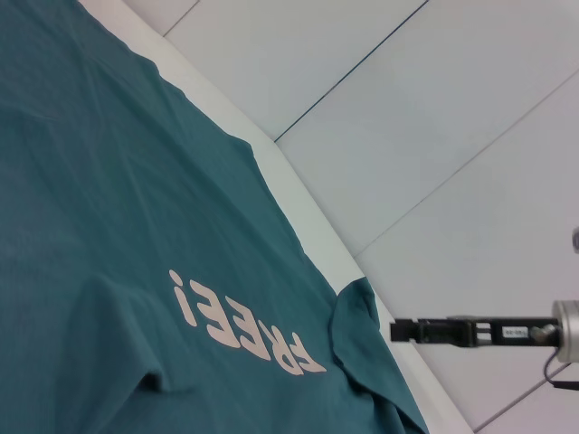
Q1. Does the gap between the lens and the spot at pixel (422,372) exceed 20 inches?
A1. yes

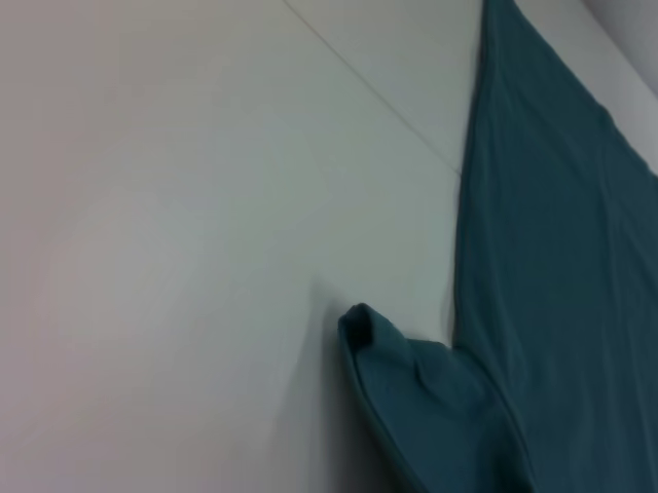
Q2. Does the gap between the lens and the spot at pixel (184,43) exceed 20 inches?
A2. no

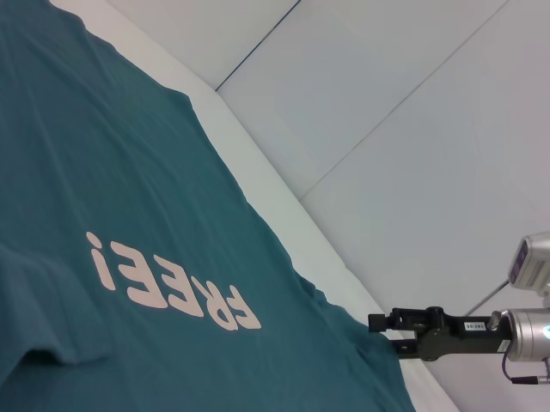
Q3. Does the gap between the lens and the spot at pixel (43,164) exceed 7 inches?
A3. yes

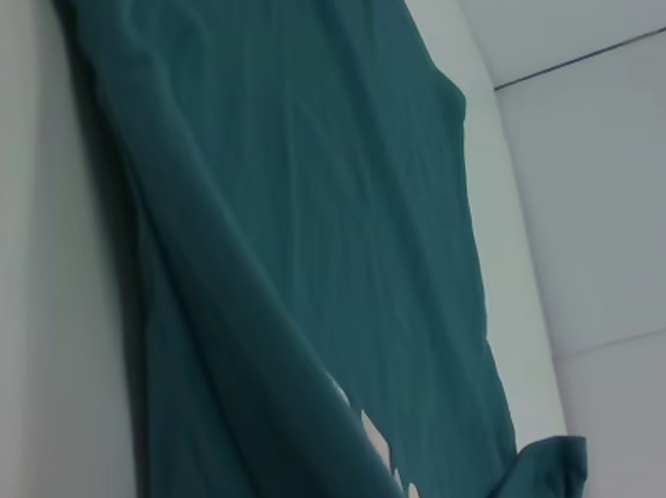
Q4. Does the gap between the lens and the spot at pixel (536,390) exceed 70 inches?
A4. no

